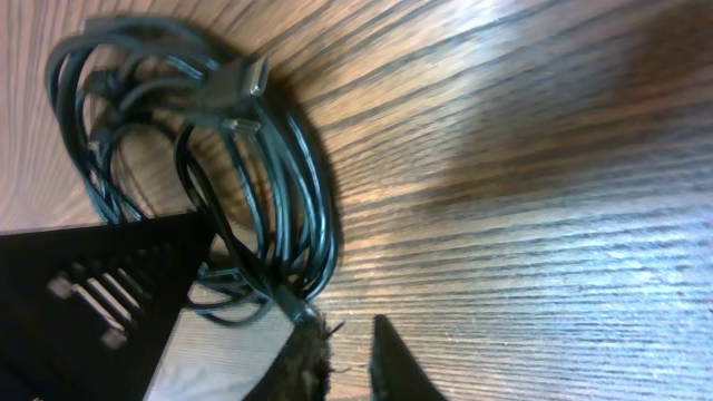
Weighing pixel 521,243 against pixel 201,228 for camera distance, the nearer is pixel 521,243.
Looking through the camera, pixel 136,293 is about 13 centimetres away.
From the camera's viewpoint, the farther of pixel 392,254 and pixel 103,72 is pixel 103,72.
Along the camera's viewing axis, pixel 695,134 is 7 centimetres out.
Pixel 152,353 appears at a camera distance of 12 centimetres.
